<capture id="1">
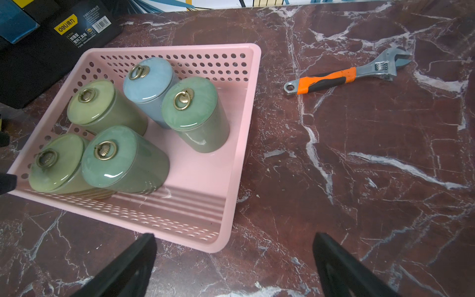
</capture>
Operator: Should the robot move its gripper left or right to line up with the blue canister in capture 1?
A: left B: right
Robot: A
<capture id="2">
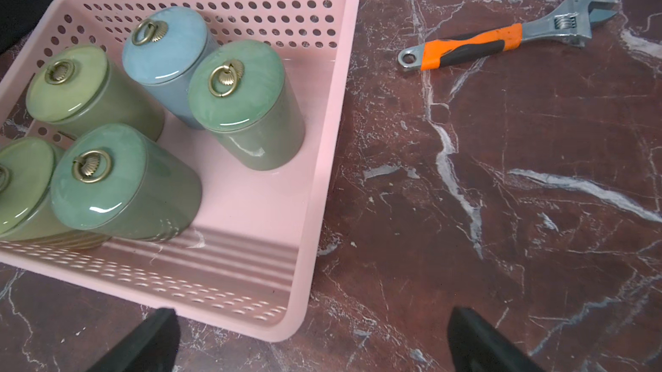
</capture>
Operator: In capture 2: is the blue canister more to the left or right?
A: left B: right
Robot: A
